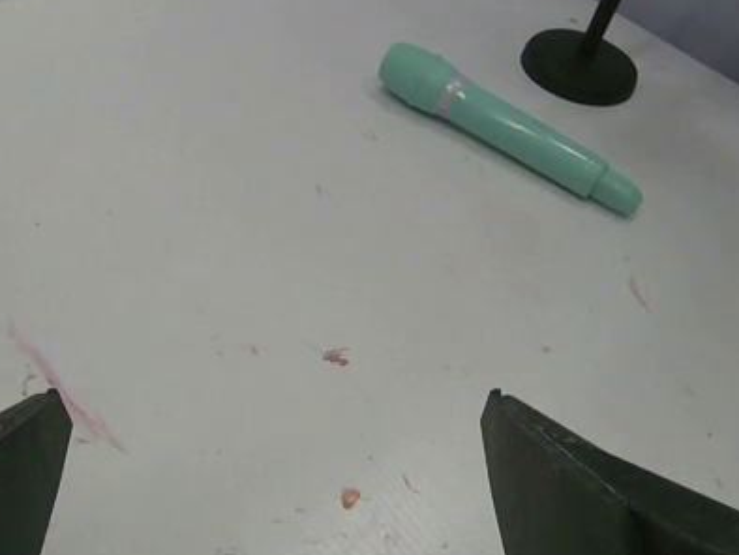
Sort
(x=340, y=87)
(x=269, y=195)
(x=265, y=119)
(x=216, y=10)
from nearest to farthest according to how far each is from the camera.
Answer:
(x=269, y=195) → (x=265, y=119) → (x=340, y=87) → (x=216, y=10)

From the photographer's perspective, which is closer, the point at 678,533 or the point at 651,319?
the point at 678,533

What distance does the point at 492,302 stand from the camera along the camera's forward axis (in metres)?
0.504

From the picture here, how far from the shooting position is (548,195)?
595 mm

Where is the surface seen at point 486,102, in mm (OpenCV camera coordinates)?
(92, -139, 607)

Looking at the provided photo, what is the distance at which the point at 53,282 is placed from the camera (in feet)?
1.456

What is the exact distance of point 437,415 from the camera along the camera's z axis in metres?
0.434

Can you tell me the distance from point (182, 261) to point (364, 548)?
0.219m

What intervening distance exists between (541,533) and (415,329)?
1.181 feet

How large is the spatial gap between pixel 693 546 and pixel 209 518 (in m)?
0.323

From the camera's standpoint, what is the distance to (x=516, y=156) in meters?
0.606

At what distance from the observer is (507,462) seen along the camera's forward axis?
0.135 meters

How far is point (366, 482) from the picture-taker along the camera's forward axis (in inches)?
15.53

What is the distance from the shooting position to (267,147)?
22.55 inches

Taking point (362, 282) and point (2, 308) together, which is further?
point (362, 282)

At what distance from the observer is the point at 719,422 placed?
18.61 inches

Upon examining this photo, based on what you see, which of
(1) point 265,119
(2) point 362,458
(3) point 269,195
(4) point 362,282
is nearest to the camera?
(2) point 362,458

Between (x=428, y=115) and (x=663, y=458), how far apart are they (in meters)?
0.337

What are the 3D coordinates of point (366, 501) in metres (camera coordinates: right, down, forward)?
(-0.002, 0.120, 0.387)

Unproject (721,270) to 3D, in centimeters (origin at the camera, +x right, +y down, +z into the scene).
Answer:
(26.3, -0.4, 57.4)

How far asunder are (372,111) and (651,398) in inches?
12.55

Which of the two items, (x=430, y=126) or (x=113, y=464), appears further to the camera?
(x=430, y=126)

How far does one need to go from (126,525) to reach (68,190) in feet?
0.833
